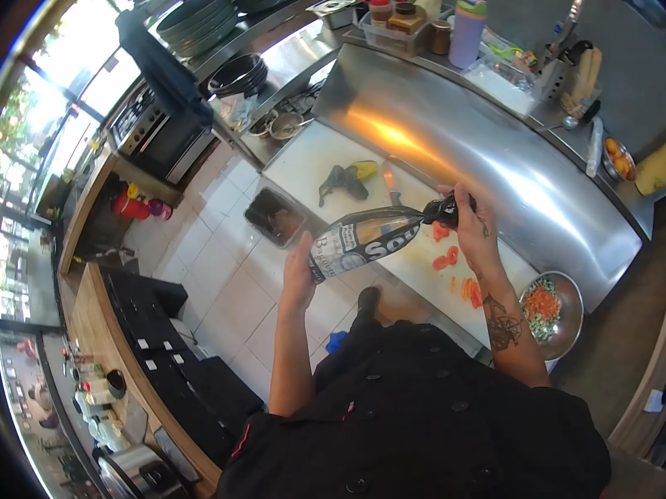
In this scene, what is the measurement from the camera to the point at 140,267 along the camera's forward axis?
2.025 metres

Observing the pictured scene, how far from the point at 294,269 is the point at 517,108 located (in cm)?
66.1

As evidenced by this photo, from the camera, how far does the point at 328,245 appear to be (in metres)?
0.444

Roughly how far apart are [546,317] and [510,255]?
225 mm

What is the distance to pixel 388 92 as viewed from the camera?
2.490 ft

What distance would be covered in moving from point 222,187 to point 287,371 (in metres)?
1.887

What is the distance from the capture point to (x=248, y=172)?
6.238 ft

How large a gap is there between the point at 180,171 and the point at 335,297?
169.4 centimetres

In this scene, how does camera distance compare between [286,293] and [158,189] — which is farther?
[158,189]

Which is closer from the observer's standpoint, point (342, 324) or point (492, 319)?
point (492, 319)

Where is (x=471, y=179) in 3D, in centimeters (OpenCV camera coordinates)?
(71.0, -36.9, 115.0)

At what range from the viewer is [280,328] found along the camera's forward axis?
0.454 meters

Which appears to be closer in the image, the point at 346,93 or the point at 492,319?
the point at 492,319

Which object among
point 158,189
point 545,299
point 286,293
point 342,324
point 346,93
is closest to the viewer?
point 286,293

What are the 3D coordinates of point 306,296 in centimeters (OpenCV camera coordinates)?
(-5.1, 8.7, 47.2)

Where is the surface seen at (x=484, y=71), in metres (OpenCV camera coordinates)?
(0.378, -0.470, 0.457)

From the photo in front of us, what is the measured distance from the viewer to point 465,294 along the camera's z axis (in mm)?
636

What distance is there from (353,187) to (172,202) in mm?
1956

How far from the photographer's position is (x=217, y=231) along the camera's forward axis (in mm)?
1846

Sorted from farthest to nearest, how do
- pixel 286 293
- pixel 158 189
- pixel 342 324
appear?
1. pixel 158 189
2. pixel 342 324
3. pixel 286 293

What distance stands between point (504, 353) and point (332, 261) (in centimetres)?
34.4

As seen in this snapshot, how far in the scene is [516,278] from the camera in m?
0.591

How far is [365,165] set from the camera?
2.489ft
